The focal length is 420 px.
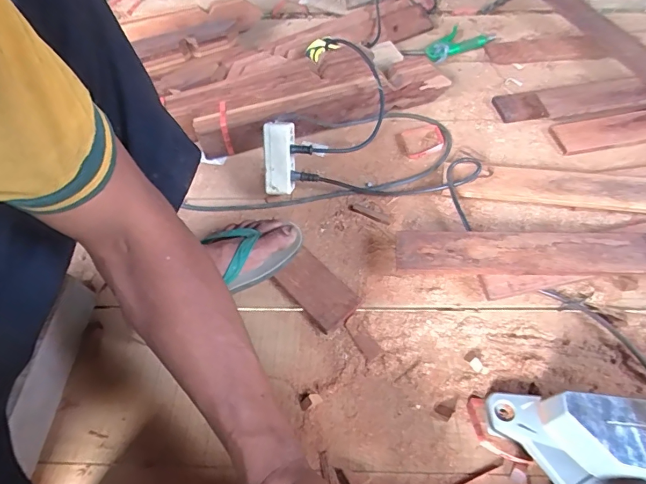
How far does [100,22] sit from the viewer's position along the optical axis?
0.45m

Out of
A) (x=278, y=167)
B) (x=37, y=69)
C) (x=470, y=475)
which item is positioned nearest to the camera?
(x=37, y=69)

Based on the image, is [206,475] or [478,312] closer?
[206,475]

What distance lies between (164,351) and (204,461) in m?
0.20

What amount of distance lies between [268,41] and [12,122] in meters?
0.81

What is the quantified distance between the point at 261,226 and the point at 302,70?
1.190 ft

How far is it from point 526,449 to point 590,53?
801 millimetres

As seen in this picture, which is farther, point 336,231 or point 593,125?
point 593,125

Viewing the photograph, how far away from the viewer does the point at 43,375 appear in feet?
1.67

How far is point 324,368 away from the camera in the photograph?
0.52 metres

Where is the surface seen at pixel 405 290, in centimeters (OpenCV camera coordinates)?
(11.5, 6.6, 57.9)

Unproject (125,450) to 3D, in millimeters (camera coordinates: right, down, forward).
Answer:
(-220, 234, 489)

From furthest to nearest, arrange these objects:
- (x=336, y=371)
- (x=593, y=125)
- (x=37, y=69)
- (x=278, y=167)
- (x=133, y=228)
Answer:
1. (x=593, y=125)
2. (x=278, y=167)
3. (x=336, y=371)
4. (x=133, y=228)
5. (x=37, y=69)

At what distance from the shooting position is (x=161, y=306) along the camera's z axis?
0.34m

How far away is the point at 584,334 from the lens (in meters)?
0.52

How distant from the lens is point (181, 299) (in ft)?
1.13

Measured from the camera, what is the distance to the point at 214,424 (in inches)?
13.82

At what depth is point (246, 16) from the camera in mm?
976

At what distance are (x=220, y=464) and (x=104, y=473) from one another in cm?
12.6

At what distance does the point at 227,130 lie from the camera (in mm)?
729

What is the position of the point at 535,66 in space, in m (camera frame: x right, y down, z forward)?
(0.438, -0.363, 0.853)

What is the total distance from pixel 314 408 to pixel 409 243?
0.25 m
